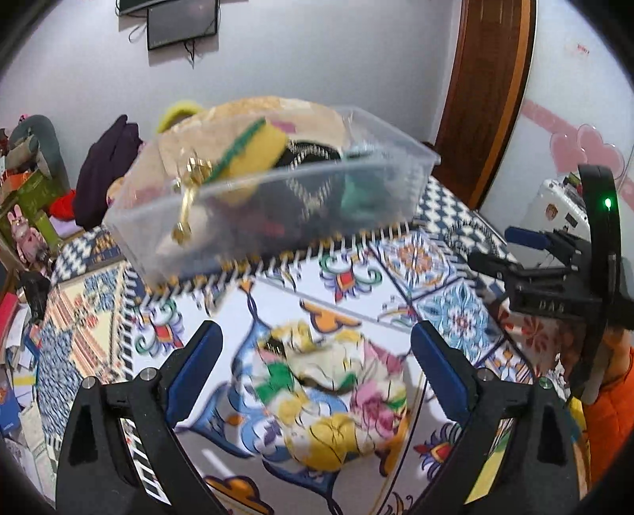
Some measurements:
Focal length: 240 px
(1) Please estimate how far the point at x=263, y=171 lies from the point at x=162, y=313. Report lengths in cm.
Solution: It's about 13.0 centimeters.
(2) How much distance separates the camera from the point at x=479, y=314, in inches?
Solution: 6.5 inches, roughly.
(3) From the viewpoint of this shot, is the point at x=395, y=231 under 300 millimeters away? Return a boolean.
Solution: True
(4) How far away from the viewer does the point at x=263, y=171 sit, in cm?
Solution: Depth: 15.4 centimeters.
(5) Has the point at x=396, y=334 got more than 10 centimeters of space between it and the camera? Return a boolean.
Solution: True
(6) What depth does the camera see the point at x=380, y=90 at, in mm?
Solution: I'd say 1535 millimeters.
